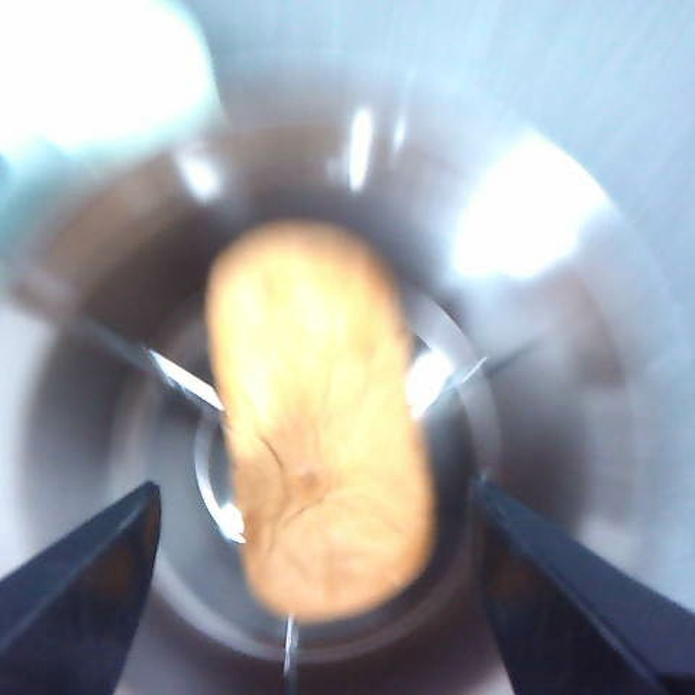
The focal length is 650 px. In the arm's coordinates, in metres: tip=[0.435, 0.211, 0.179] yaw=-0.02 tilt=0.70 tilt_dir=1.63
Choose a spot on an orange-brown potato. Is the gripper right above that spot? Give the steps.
Orange-brown potato: pixel (323, 419)
Going straight down, the gripper lands at: (320, 508)
Gap right in the image ≈ 0.001 m
Gap up in the image ≈ 0.018 m
Image right, in the arm's axes = (cos(yaw), sin(yaw)) = (cos(-0.02), sin(-0.02)) = (1.000, -0.020)
Image up, in the arm's axes = (-sin(yaw), cos(yaw)) = (0.020, 1.000)
Move = gap right * image right + gap up * image up = 0.001 * (1.000, -0.020) + 0.018 * (0.020, 1.000) = (0.001, 0.018) m
Target = tip + move = (0.435, 0.211) + (0.001, 0.018) = (0.436, 0.229) m
Length of the move = sqrt(0.001^2 + 0.018^2) = 0.018 m
Lined up (within 0.02 m)? 0.018 < 0.02, so yes
